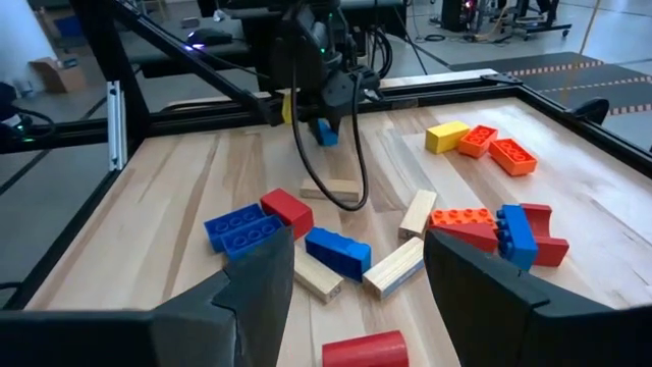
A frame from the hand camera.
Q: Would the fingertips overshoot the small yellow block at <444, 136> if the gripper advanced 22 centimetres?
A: Nope
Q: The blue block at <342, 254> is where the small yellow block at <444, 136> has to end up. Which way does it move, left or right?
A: left
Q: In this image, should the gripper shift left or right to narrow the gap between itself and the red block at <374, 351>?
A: right
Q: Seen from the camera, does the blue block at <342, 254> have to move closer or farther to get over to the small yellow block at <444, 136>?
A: farther
